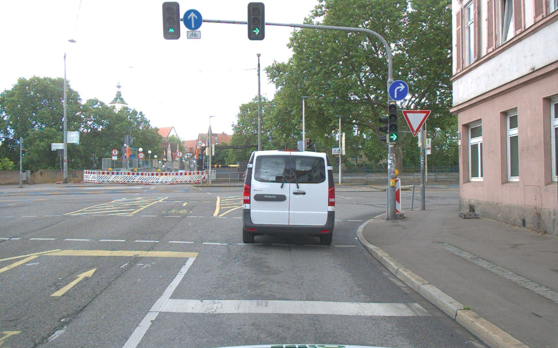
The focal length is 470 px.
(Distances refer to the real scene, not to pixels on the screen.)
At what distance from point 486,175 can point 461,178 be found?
74.3 inches

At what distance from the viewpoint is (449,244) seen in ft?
31.1

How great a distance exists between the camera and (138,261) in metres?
7.62

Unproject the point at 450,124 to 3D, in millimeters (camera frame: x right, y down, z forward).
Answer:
(18526, -4909, 52123)

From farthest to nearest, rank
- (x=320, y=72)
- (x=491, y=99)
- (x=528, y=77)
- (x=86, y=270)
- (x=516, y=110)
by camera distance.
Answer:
(x=320, y=72) → (x=491, y=99) → (x=516, y=110) → (x=528, y=77) → (x=86, y=270)

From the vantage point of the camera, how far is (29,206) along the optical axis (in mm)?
18886

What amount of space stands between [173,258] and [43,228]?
191 inches

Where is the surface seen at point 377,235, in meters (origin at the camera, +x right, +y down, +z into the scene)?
(2.17, 1.41, 10.78)

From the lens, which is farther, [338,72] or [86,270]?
[338,72]

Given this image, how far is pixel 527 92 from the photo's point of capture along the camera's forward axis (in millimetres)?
11275

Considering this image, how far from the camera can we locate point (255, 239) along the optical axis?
941cm

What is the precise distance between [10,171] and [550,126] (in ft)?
142

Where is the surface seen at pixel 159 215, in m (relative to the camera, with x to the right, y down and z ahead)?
(-3.86, 1.30, 14.54)

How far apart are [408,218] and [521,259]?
643cm

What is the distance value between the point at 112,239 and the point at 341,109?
3041 centimetres

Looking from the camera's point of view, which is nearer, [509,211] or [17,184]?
[509,211]

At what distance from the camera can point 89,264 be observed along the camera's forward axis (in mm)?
7258

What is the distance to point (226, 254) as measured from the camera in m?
8.31

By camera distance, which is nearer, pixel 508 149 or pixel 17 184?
pixel 508 149

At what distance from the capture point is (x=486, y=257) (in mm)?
8067

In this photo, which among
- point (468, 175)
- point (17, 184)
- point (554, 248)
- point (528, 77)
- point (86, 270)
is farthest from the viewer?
point (17, 184)

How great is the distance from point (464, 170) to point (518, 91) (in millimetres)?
4235

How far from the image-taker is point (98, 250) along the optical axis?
8460 mm
